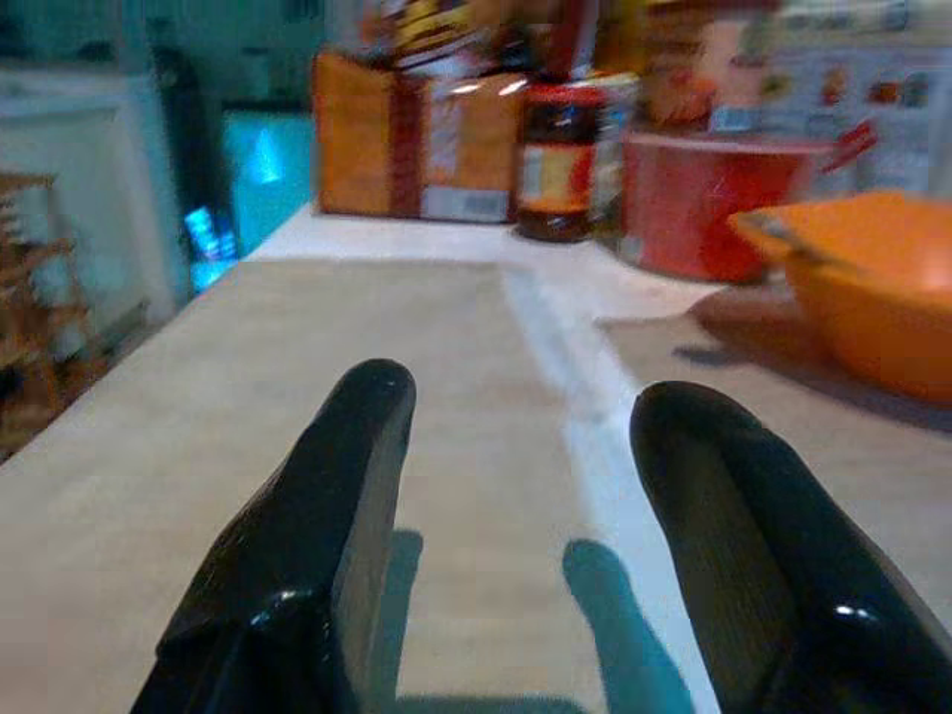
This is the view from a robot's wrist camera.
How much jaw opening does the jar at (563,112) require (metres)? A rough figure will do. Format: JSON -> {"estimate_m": 0.05}
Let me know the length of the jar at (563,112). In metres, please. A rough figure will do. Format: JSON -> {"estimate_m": 0.11}
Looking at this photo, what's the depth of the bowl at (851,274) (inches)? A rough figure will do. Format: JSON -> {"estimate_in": 8}
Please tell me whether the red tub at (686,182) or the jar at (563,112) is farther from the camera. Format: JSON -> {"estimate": "jar"}
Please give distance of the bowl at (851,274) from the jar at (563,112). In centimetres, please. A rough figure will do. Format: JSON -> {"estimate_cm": 25}
